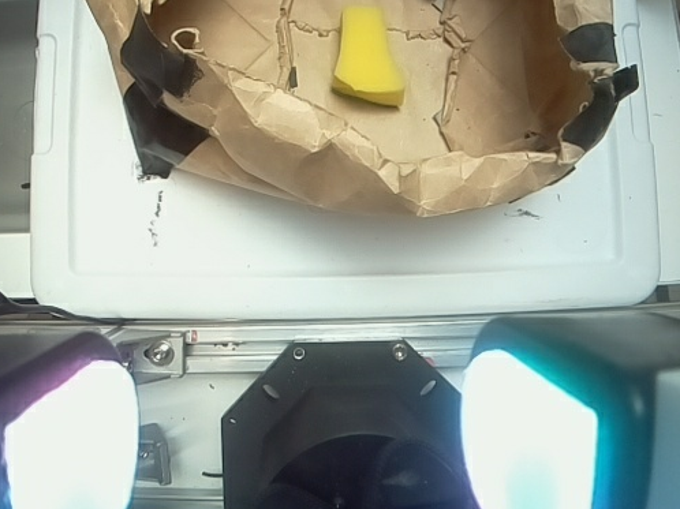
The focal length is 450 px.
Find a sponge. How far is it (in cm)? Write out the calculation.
Pixel: (367, 57)
Opposite edges: (366, 102), (379, 10)
Apparent size = √((379 - 366)² + (102 - 10)²) = 93 px
Real size ≈ 6.0 cm
Depth = focal length · real size / apparent size = 450 · 6.0 / 93 = 29.0 cm
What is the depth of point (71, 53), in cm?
30.2
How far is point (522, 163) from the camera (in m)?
0.18
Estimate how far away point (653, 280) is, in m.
0.28
